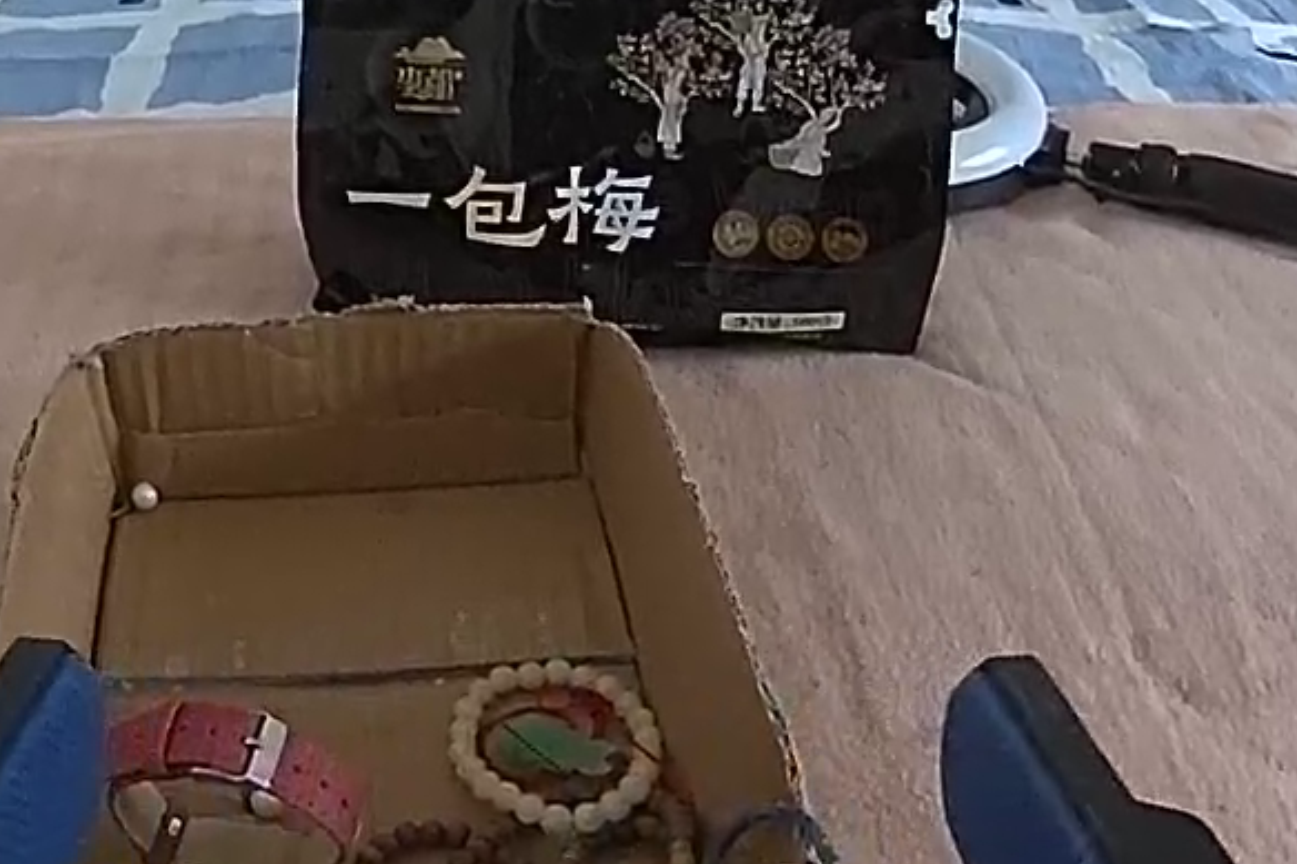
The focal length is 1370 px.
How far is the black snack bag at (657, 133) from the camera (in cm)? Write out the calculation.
Real size ≈ 23.6 cm
Edges: (295, 99), (952, 161)
Apparent size = √((952 − 295)² + (161 − 99)²) = 660 px
Depth = focal length × real size / apparent size = 1370 × 23.6 / 660 = 49.0 cm
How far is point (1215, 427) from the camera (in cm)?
46.7
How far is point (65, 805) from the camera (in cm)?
10.3
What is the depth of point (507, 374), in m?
0.423
